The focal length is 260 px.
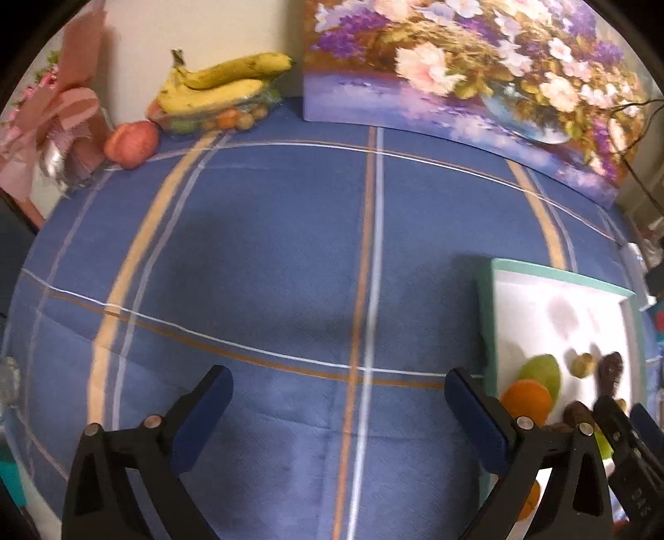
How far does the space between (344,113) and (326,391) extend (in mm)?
312

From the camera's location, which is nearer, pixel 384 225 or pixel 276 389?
pixel 276 389

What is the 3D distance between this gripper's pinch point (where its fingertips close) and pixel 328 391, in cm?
3.7

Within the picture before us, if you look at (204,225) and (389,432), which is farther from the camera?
(204,225)

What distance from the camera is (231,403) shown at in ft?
0.48

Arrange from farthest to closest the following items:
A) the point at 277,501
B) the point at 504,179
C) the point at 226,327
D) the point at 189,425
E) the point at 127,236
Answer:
1. the point at 504,179
2. the point at 127,236
3. the point at 226,327
4. the point at 277,501
5. the point at 189,425

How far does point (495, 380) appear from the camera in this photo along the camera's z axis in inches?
5.12

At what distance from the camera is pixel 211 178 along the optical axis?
23.2 centimetres

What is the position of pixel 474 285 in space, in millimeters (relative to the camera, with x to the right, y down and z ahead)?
(112, -5, 185)

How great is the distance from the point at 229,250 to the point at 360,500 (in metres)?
0.21

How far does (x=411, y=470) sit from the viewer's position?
0.13 metres

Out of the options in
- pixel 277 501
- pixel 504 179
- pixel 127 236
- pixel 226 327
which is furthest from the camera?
pixel 504 179

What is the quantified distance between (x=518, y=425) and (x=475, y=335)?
11.8 cm

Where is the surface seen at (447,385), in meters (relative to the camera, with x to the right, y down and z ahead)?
(0.049, 0.041, 0.099)

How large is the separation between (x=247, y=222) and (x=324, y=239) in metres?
0.07

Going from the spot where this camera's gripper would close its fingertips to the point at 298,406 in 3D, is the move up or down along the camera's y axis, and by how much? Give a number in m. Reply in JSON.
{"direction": "down", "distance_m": 0.038}

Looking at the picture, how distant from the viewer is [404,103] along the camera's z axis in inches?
9.62

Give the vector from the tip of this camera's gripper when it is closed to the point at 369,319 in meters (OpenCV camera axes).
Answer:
(0.023, -0.016, 0.043)

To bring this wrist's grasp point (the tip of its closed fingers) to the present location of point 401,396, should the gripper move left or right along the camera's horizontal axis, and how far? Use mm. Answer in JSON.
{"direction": "right", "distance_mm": 43}

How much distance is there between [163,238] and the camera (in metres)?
0.20

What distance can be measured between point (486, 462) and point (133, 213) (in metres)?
0.36

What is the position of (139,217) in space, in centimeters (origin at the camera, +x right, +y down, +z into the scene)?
(-22.0, -8.4, 21.5)

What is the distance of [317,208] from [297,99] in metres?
0.26

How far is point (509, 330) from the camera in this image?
16.8 cm

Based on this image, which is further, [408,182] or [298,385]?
[408,182]

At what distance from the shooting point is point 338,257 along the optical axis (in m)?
0.19

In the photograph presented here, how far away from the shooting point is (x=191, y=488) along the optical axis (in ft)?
0.39
